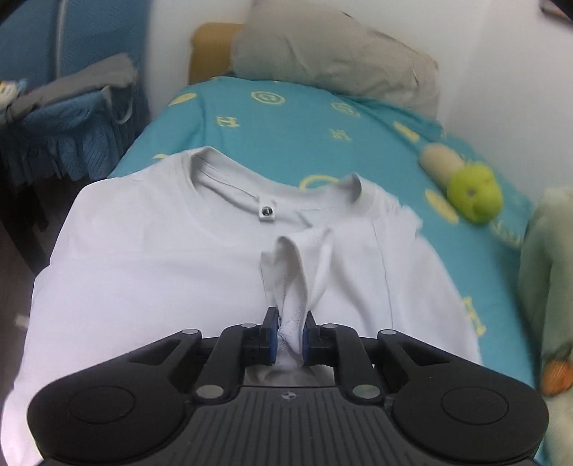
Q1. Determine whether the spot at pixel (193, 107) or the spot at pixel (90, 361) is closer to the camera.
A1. The spot at pixel (90, 361) is the nearer one.

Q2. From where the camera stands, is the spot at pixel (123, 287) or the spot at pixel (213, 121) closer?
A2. It looks like the spot at pixel (123, 287) is nearer.

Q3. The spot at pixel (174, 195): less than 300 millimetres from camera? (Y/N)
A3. Y.

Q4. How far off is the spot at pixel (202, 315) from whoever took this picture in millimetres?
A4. 137 millimetres from the camera.

